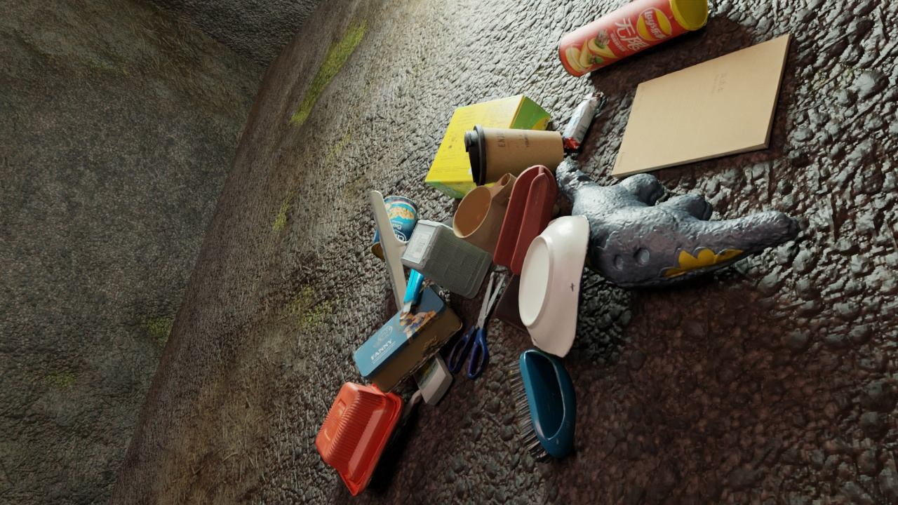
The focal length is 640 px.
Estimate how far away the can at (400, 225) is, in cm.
125.1
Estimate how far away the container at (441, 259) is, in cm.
102.0
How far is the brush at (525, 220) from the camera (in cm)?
85.9
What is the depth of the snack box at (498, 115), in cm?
110.6
